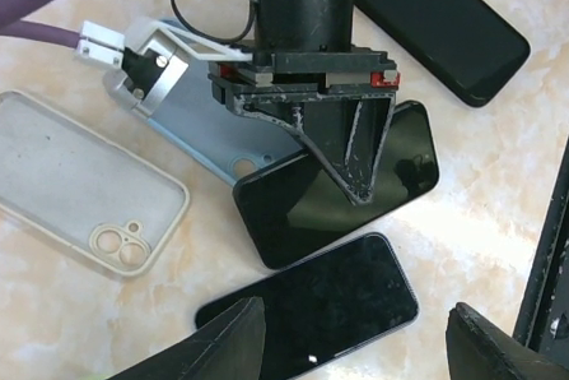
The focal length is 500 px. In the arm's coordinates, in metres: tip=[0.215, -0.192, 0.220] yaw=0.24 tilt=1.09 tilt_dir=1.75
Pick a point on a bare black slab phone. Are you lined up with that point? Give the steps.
Bare black slab phone: at (323, 200)
Spot straight below the gripper: (320, 342)
Gap right in the image ≈ 0.000 m
Gap up in the image ≈ 0.095 m
Image right, in the arm's axes = (cos(yaw), sin(yaw)) = (cos(0.24), sin(0.24)) = (0.971, 0.238)
Image up, in the arm's axes = (-sin(yaw), cos(yaw)) = (-0.238, 0.971)
Move = gap right × image right + gap up × image up = 0.000 × (0.971, 0.238) + 0.095 × (-0.238, 0.971) = (-0.023, 0.092) m
New position = tip + move = (0.215, -0.192) + (-0.023, 0.092) = (0.192, -0.100) m
Distance to move = √((-0.023)² + 0.092²) = 0.095 m
Lined up (within 0.02 m)? 0.095 ≥ 0.02, so no
